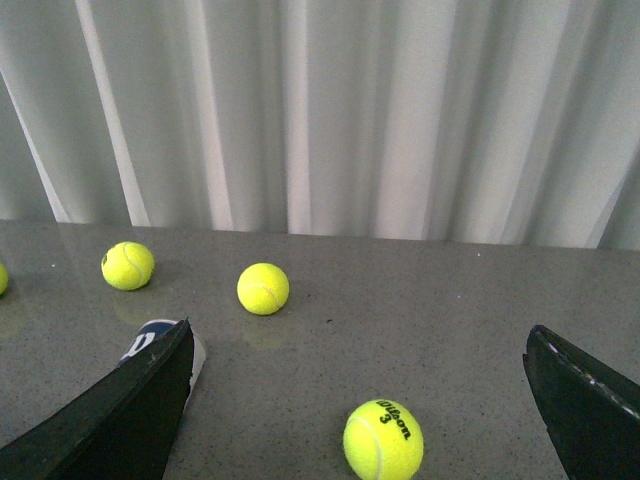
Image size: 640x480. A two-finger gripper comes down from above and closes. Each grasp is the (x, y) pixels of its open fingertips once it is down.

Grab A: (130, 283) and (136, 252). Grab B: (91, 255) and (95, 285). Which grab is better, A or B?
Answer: A

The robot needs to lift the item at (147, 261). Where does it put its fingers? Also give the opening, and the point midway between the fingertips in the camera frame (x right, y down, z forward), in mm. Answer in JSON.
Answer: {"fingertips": [[98, 271], [156, 255]], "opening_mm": 80, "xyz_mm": [-278, 27, 573]}

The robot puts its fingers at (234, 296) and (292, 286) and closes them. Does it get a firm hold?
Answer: Yes

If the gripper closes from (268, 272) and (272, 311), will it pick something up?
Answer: Yes

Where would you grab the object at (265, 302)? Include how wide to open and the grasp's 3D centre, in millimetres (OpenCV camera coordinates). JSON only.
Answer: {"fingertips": [[234, 288], [291, 292]], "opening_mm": 77, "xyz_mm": [-77, 61, 532]}

